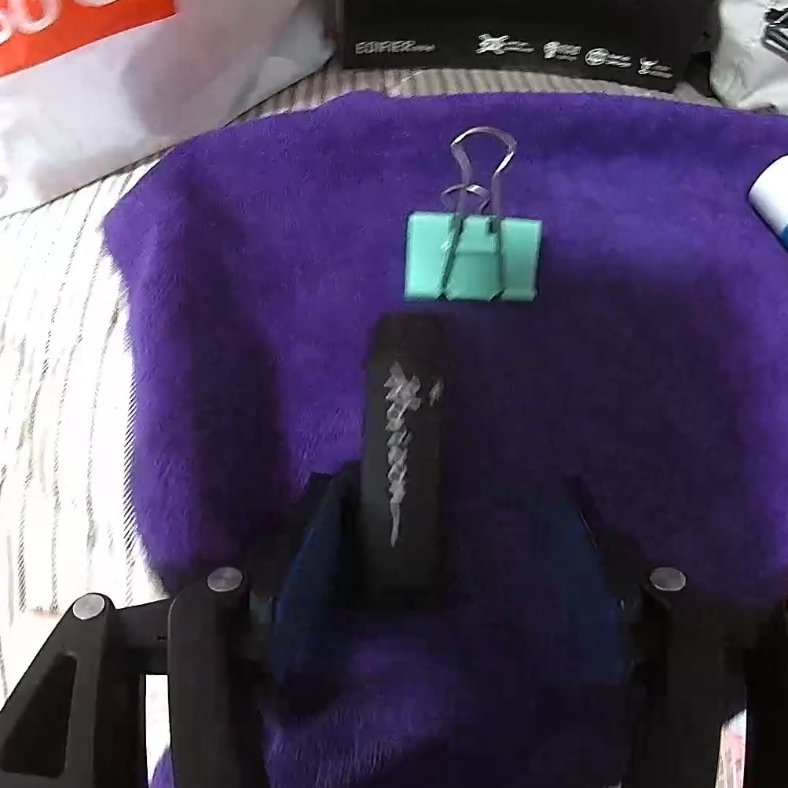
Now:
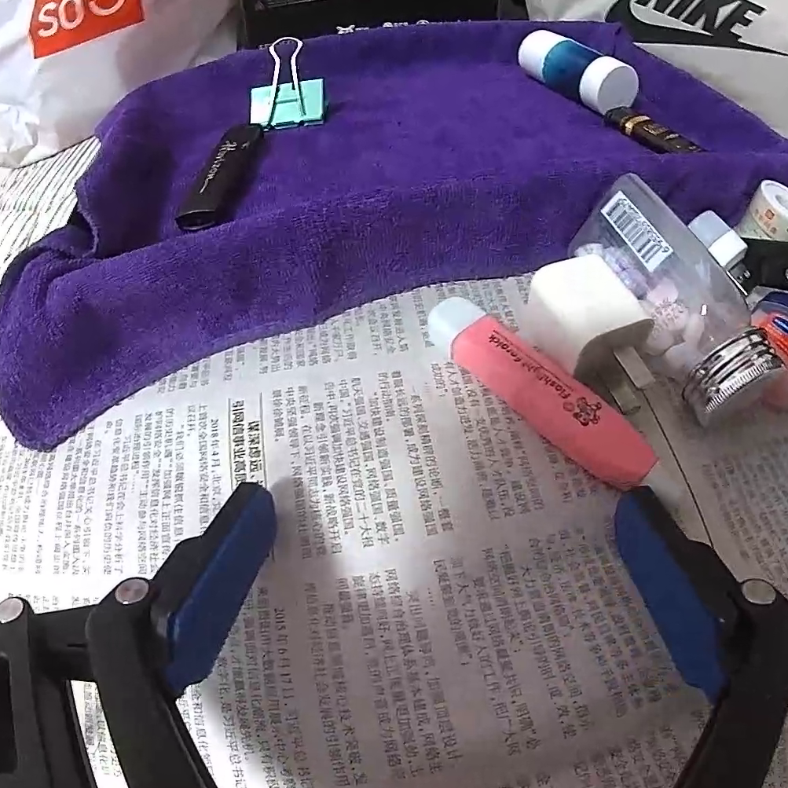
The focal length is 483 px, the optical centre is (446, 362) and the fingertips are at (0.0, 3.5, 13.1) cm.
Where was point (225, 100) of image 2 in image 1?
[337, 200]
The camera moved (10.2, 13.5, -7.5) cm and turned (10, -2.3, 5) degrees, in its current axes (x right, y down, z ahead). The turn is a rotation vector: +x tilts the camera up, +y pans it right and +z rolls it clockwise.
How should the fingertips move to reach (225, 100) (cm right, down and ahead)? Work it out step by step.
In image 1: (337, 200)
Lens distortion: too large to triangulate
Estimated depth ≈ 24.0 cm
Right of the camera ≈ -13.5 cm
Down from the camera ≈ -16.0 cm
Offset = (right, down, depth) - fingertips = (-13.5, -16.0, 24.0) - (0.0, 3.5, 13.1) = (-13.5, -19.5, 10.9) cm
Is that point where the fingertips would close? no
